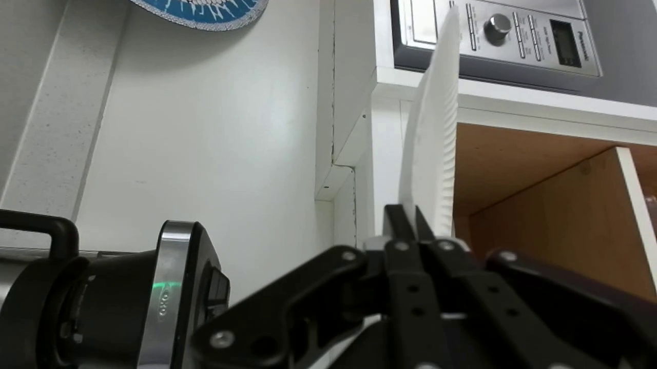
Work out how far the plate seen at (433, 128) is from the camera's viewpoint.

About 173 mm from the camera.

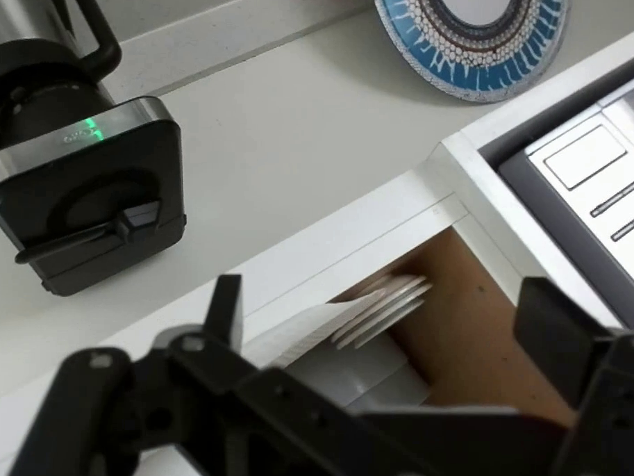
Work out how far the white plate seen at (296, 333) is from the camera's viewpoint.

About 307 mm from the camera.

